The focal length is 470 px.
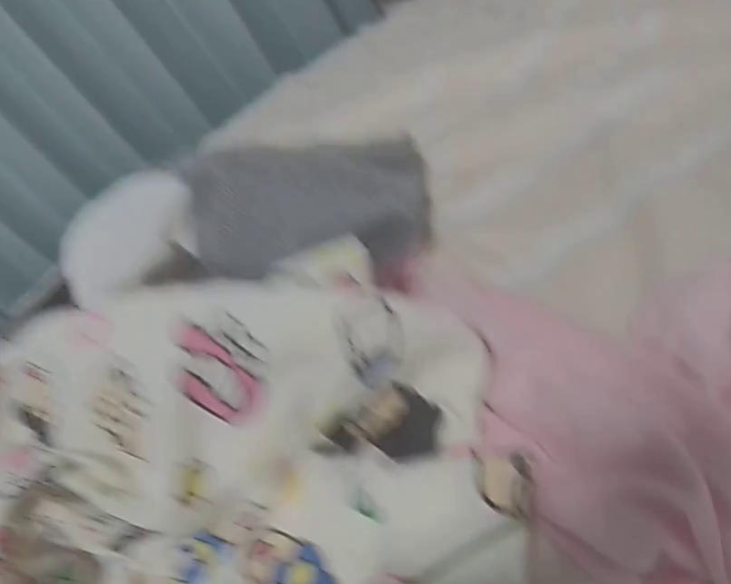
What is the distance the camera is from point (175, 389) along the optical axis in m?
0.199

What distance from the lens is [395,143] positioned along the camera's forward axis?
1.141 ft

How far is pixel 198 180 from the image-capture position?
0.268 meters

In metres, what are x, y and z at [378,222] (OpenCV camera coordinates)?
(0.007, -0.038, 0.256)

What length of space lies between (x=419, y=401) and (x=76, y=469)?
0.183m

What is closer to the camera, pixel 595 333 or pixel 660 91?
pixel 595 333

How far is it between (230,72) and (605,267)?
3.853 ft

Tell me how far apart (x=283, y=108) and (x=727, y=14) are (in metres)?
0.600

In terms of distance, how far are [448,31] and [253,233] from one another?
49.3cm

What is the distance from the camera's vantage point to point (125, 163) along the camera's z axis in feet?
3.706

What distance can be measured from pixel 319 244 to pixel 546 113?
0.689ft

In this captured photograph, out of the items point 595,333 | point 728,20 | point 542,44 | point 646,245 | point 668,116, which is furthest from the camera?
point 542,44

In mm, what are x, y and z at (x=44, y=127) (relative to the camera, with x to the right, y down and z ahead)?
(-769, -426, 1008)

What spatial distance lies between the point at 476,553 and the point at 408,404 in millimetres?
74

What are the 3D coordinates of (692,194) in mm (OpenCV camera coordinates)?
(166, -56, 214)

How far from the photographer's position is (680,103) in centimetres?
27.1

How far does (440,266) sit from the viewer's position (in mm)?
266

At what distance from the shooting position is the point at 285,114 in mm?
694

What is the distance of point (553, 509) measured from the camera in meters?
0.135

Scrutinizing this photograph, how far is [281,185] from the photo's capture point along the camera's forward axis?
0.271m

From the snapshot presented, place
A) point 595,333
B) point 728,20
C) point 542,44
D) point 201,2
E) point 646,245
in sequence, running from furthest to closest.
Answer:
point 201,2, point 542,44, point 728,20, point 646,245, point 595,333

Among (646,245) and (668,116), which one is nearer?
(646,245)

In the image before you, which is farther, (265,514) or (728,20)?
(728,20)
